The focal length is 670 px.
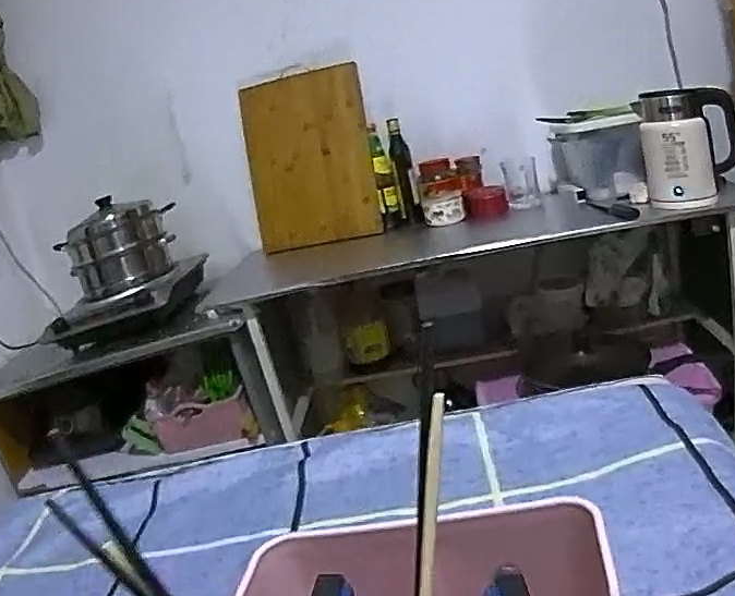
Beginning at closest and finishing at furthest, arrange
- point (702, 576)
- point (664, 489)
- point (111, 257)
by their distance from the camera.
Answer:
point (702, 576) → point (664, 489) → point (111, 257)

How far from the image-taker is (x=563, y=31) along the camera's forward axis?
5.093 feet

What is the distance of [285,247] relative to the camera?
1695mm

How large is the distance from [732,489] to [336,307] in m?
1.267

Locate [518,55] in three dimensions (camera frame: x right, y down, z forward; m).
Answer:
(0.361, -0.621, 1.581)

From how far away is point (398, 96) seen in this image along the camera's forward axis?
5.350 feet

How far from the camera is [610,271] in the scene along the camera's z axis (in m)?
1.501

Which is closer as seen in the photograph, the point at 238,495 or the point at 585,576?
the point at 585,576

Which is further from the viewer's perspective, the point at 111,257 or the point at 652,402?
the point at 111,257

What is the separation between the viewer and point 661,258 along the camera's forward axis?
5.050 ft

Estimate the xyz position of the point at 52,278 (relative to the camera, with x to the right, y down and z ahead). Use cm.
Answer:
(-89.6, -8.9, 178.2)

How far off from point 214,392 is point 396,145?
727 mm

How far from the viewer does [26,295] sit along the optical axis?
5.562 ft

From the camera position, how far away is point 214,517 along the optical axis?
573 mm

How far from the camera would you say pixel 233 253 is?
176.5cm

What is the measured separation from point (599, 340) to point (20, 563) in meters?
1.249

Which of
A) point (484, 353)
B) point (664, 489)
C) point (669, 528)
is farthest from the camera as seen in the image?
point (484, 353)

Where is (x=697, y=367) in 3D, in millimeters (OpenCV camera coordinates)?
(727, 132, 1357)

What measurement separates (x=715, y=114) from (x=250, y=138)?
3.550 ft

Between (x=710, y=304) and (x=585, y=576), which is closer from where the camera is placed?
(x=585, y=576)

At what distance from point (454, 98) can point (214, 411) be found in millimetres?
938

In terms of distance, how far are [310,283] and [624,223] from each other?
2.000 feet

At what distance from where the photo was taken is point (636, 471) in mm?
472
